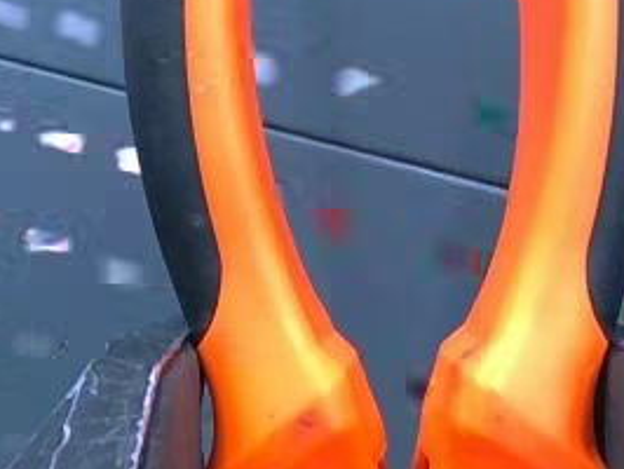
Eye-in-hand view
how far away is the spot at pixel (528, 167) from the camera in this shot That's 0.089 meters.
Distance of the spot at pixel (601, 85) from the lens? Depth: 0.085 meters.
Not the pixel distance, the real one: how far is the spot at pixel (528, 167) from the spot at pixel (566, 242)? I get 0.008 meters.
